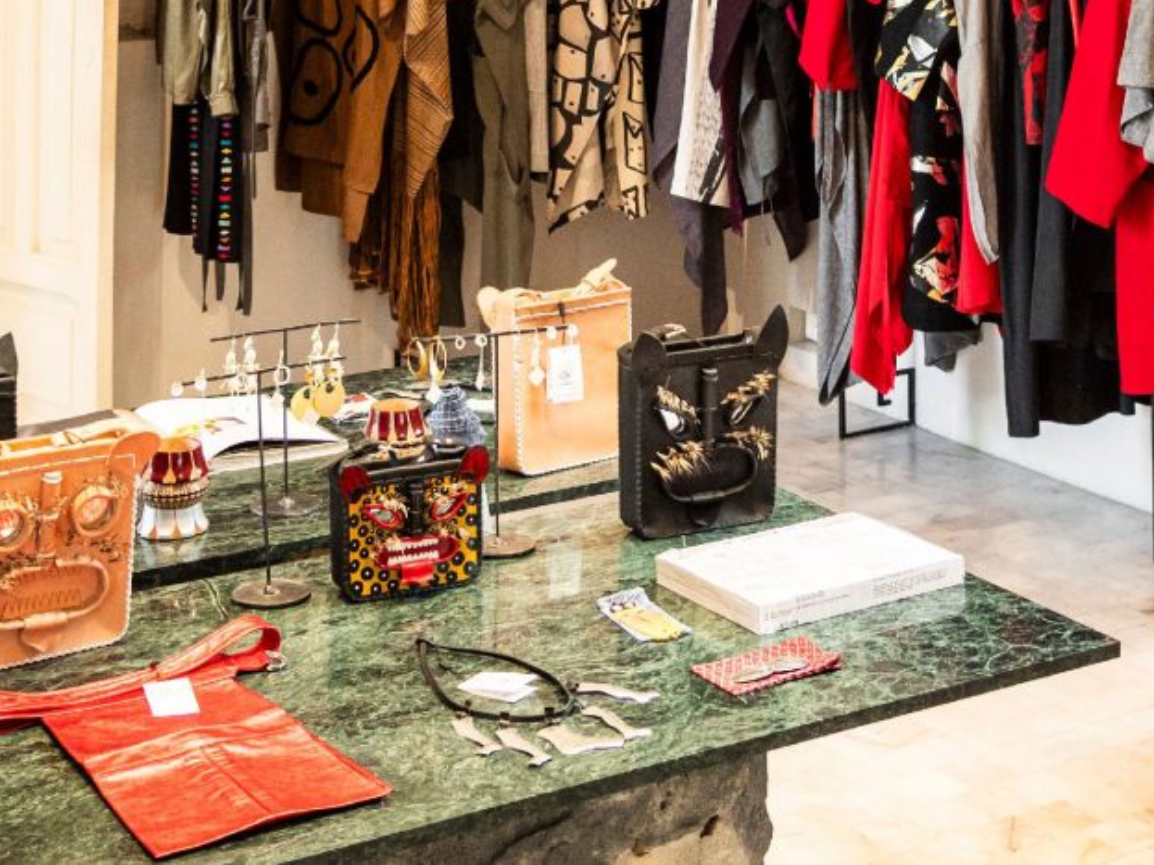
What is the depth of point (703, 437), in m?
2.711
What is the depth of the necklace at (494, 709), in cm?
226.8
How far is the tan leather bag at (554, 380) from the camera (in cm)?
293.8
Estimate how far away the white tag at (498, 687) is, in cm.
228.5
